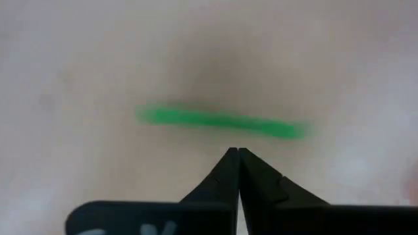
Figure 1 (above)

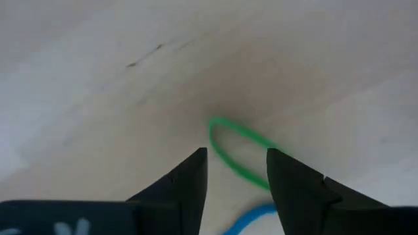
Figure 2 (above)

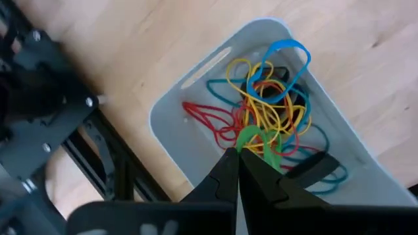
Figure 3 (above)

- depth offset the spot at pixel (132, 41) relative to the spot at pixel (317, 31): 5 centimeters
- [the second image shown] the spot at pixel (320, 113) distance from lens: 11 centimeters
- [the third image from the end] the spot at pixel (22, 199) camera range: 12 centimeters
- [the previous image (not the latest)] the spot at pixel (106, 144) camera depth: 12 centimeters
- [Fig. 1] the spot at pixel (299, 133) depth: 12 centimeters
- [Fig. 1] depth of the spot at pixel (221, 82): 11 centimeters
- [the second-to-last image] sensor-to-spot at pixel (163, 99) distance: 11 centimeters
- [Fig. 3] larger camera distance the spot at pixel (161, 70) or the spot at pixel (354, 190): the spot at pixel (161, 70)
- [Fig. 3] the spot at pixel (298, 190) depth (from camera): 6 centimeters
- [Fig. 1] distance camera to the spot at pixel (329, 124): 12 centimeters
